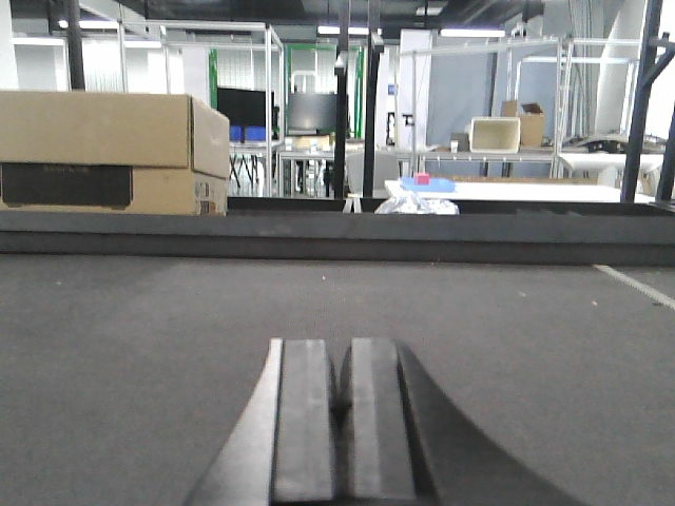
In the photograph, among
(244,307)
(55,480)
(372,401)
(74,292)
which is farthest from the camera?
(74,292)

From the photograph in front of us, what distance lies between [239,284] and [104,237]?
31.5cm

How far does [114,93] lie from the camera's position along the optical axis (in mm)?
942

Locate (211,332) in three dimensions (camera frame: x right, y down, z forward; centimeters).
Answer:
(-14.6, 11.3, 61.1)

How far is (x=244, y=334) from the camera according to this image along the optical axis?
0.608 meters

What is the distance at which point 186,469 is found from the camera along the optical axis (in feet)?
1.225

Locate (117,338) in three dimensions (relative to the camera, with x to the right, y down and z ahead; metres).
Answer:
(-0.246, 0.116, 0.591)

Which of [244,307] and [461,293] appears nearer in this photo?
[244,307]

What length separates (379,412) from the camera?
9.2 cm

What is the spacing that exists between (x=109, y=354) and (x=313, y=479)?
537 millimetres

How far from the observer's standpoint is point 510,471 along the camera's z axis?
0.070m

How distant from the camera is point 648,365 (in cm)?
54.3

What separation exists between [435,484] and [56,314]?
70.2 cm

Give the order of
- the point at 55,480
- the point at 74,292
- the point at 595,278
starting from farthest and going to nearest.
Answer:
the point at 595,278 → the point at 74,292 → the point at 55,480

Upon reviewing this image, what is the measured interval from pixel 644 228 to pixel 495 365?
546 millimetres

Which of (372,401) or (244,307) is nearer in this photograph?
(372,401)

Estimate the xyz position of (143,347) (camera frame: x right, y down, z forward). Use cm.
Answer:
(-20.9, 12.2, 57.0)

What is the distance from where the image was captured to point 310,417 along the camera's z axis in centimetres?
9.0

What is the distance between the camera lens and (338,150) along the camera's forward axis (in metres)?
1.849

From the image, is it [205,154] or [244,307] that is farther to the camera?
[205,154]

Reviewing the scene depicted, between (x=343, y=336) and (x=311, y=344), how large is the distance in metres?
0.503

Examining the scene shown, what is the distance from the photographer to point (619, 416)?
0.451 metres

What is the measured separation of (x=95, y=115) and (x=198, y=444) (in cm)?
71.6
